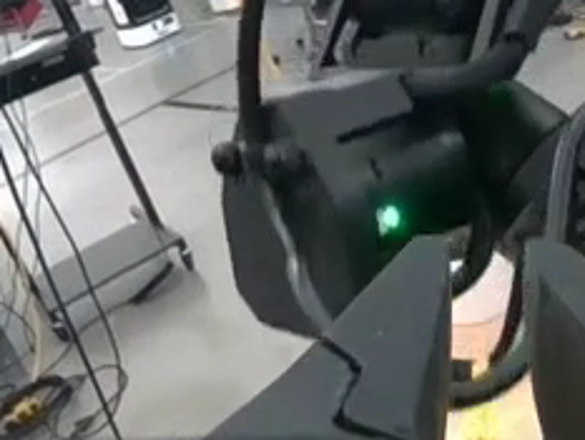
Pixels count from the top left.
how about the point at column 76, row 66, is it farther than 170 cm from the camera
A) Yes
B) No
A)
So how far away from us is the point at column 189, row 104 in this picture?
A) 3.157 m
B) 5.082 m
B)
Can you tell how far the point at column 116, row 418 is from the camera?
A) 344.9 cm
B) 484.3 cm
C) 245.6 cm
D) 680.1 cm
C)
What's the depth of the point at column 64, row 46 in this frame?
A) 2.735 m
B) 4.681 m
A)
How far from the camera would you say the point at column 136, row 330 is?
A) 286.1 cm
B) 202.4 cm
A)
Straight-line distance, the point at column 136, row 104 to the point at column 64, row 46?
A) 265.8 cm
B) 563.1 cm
A)
